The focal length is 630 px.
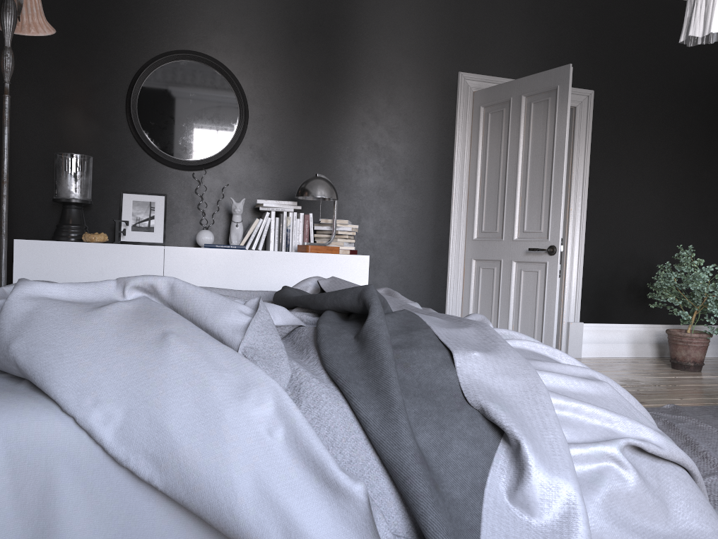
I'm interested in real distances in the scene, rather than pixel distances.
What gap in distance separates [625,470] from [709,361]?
5641 mm

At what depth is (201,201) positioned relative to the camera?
463 cm

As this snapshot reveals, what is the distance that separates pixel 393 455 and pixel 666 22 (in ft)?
20.9

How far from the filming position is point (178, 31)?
16.0 ft

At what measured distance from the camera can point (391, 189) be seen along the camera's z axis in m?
5.43

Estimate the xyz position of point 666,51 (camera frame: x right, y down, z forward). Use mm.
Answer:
(3001, -2123, 6158)

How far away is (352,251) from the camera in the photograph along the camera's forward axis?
16.2 feet

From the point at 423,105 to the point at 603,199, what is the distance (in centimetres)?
201

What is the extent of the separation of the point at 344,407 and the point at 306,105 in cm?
422

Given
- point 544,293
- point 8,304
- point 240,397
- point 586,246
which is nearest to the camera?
point 240,397

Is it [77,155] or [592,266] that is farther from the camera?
[592,266]

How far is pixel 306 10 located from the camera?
5.16 m

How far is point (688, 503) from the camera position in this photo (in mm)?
1430

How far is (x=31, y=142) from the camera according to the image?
4637 mm

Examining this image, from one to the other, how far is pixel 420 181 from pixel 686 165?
9.39 feet

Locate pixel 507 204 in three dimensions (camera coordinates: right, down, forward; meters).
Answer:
(1.23, -0.54, 5.20)

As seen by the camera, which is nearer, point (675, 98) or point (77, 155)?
point (77, 155)

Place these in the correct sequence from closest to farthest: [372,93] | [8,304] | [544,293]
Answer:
[8,304] → [544,293] → [372,93]

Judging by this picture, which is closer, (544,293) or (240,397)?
(240,397)

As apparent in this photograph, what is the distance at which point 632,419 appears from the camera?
57.7 inches

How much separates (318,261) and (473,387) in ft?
10.7

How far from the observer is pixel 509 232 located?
5164 millimetres

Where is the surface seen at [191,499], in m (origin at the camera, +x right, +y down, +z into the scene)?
(-0.32, 0.44, 1.19)
